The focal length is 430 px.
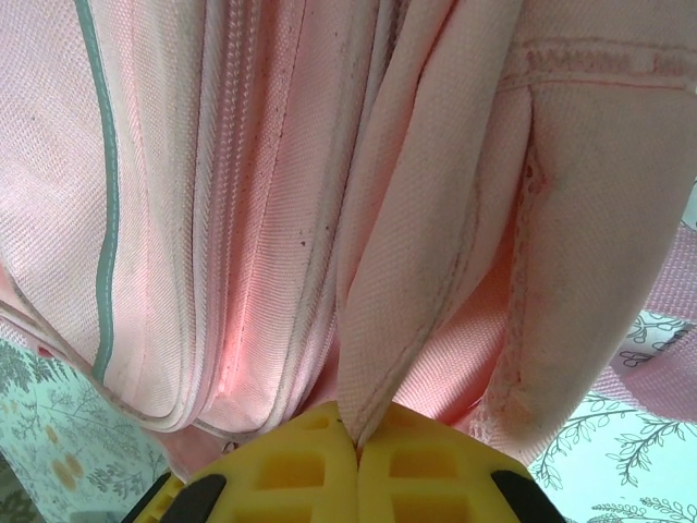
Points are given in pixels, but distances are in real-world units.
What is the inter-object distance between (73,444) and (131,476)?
0.087m

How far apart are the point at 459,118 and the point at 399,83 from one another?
14mm

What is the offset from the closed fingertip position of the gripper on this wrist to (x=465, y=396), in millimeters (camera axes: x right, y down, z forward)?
(29, 0, 19)

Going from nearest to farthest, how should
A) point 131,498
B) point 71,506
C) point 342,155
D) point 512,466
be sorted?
1. point 512,466
2. point 342,155
3. point 131,498
4. point 71,506

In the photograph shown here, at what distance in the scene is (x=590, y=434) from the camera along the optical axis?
0.159 metres

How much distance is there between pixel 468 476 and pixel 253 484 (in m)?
0.032

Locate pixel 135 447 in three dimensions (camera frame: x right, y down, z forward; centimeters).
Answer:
(-17.6, 15.1, 34.2)

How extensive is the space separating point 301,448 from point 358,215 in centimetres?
4.4

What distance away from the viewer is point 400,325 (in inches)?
2.99

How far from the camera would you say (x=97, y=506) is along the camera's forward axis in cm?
42.7

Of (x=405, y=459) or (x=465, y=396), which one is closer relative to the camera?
(x=405, y=459)

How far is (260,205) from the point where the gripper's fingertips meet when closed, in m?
0.058

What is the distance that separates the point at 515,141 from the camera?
0.266ft

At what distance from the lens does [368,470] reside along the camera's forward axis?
0.209 ft

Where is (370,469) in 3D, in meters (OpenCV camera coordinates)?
(0.003, 0.031, 0.064)

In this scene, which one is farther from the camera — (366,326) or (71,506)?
(71,506)

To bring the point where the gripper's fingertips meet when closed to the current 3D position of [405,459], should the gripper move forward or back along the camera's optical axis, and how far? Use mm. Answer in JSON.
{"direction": "back", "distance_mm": 23}

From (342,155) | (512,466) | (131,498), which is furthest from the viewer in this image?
(131,498)

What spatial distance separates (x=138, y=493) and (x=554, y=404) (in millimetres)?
399

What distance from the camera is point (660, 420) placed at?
0.477 ft

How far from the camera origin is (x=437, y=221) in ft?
0.243

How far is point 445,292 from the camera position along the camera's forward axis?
0.255 ft

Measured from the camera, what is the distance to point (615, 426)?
15.3 centimetres

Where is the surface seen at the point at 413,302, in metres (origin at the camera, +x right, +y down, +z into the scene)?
(0.011, 0.007, 0.076)

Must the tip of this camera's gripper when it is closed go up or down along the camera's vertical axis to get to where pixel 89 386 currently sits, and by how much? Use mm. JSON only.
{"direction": "down", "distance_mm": 68}

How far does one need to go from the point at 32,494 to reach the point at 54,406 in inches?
8.69

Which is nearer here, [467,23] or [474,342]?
[467,23]
